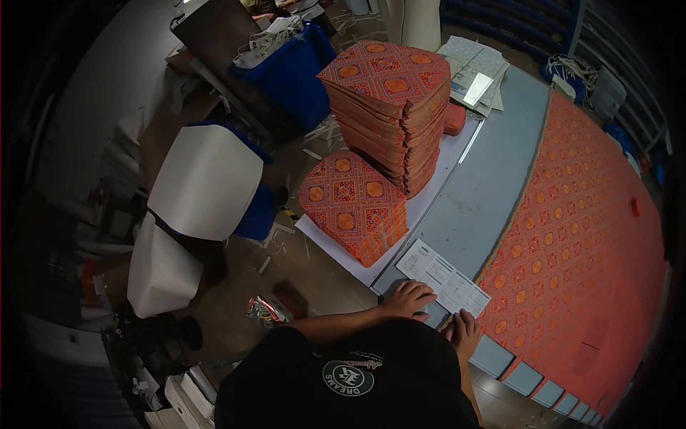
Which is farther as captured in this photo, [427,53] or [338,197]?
[338,197]

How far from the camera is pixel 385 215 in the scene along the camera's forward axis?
0.447 metres

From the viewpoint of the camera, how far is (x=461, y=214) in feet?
1.861

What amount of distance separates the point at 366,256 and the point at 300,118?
1764mm

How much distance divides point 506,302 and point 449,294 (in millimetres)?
182

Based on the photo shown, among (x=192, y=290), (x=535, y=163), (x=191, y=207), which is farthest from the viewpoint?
(x=192, y=290)

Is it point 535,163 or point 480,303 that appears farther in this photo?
point 535,163

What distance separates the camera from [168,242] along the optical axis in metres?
1.301

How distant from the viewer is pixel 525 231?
47.8cm

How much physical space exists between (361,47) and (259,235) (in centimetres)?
170.1

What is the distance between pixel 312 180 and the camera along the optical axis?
0.519 metres

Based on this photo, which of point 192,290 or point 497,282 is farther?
point 192,290

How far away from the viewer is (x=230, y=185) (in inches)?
43.55

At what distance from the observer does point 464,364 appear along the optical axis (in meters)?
0.385

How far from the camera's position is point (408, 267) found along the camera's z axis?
0.562m

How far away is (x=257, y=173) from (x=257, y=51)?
0.978 m

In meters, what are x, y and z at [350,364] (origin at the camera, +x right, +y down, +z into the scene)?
(0.010, 0.222, 0.264)

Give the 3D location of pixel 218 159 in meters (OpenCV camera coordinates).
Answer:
(-0.696, -0.290, 1.061)

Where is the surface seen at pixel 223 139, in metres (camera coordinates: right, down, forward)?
(-0.682, -0.410, 1.073)

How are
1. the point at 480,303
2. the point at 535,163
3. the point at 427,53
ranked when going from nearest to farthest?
the point at 427,53 → the point at 480,303 → the point at 535,163

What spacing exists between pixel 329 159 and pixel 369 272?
12.95 inches

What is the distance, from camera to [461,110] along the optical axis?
0.621 metres

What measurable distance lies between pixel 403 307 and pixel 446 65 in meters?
0.535
